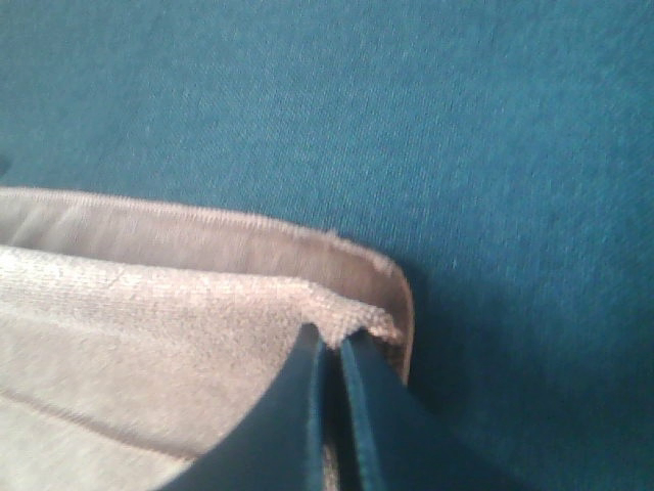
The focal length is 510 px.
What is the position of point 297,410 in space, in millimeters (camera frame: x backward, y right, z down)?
(-80, -5, 28)

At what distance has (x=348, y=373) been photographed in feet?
0.303

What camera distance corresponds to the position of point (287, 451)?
69 mm

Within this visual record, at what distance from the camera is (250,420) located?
3.05 inches

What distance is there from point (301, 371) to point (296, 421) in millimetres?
16

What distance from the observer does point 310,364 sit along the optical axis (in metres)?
0.094

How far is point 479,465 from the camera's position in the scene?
65 millimetres

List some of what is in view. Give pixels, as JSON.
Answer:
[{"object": "towel", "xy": [154, 318]}]

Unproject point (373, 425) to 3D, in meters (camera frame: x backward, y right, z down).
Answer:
(-0.076, 0.007, 0.029)

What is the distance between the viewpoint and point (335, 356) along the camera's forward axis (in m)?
0.104

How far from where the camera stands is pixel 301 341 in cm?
10.5

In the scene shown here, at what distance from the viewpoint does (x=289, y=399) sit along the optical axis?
0.083 metres
